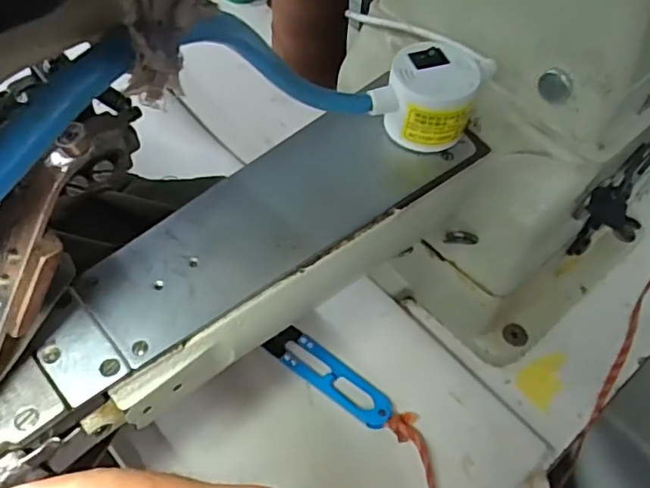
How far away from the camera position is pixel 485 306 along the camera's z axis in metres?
0.34

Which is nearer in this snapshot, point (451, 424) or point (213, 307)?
point (213, 307)

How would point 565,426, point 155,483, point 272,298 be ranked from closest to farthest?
1. point 155,483
2. point 272,298
3. point 565,426

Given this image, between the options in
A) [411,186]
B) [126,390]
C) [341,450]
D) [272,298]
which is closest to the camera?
[126,390]

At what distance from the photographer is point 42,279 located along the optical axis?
15.6 cm

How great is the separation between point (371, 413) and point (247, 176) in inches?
6.09

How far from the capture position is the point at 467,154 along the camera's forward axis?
0.846 ft

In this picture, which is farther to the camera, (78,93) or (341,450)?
(341,450)

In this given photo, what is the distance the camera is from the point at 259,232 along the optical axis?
22.9cm

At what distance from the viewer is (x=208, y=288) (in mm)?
216

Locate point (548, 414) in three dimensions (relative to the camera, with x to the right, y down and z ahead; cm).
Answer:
(13.4, 10.2, 35.7)

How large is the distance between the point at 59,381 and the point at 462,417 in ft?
0.70

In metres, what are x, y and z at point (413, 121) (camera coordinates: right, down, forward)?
(0.036, -0.050, 0.243)

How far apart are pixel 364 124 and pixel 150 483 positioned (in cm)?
16.8

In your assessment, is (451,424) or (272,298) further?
(451,424)

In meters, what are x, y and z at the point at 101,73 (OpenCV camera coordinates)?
(-0.043, -0.033, 0.116)

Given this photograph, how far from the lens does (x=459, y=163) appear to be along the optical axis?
25.5 centimetres

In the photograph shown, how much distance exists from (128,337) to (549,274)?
282mm

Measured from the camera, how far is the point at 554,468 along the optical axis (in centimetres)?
34.2

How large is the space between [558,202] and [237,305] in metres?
0.15

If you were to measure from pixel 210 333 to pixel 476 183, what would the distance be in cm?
13.4

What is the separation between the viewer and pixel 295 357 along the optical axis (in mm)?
342

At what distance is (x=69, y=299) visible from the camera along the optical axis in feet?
0.69
